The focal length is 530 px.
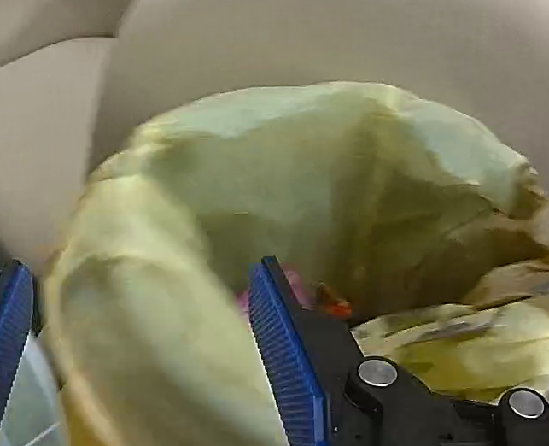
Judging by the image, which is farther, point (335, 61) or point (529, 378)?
point (335, 61)

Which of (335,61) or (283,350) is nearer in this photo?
(283,350)

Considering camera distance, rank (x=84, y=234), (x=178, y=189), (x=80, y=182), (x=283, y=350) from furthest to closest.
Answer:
(x=80, y=182)
(x=178, y=189)
(x=84, y=234)
(x=283, y=350)

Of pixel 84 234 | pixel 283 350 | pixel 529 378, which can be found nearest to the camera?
pixel 283 350

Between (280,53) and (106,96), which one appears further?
(106,96)

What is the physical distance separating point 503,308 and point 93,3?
0.877 m

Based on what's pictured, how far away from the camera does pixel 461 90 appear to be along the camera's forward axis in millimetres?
272

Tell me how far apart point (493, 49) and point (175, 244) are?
0.197m

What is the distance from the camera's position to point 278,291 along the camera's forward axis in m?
0.112

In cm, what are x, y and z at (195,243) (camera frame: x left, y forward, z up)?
(3.2, 21.4, -0.8)

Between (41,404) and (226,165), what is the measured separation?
14.6 cm

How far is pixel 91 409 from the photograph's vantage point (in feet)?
0.766

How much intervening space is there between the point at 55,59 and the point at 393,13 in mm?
781

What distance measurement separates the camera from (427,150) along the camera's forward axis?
0.889ft

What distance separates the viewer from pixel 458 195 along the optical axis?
28.0 cm

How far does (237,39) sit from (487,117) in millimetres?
150

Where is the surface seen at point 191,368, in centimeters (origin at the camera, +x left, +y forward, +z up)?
(2.5, 16.3, -4.7)

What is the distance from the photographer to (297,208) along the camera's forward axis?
0.939 ft

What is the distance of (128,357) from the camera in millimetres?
187

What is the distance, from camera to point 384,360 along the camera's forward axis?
0.090 m

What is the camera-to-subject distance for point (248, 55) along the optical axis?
293 mm

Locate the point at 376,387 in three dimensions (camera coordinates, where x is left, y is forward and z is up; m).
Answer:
(-0.018, 0.084, -0.027)

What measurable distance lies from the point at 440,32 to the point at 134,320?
21.4 centimetres
